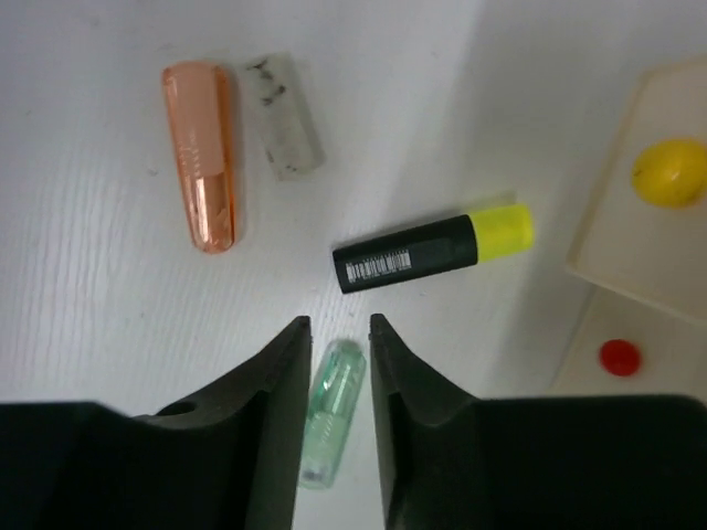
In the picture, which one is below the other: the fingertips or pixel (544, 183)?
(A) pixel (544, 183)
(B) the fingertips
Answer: (B) the fingertips
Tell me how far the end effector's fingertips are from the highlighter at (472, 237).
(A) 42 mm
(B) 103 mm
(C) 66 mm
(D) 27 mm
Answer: (B) 103 mm
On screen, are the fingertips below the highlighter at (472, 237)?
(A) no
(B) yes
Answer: (B) yes
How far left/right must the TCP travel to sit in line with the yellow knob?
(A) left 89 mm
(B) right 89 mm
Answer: (B) right 89 mm
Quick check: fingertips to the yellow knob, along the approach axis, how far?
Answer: 11 mm
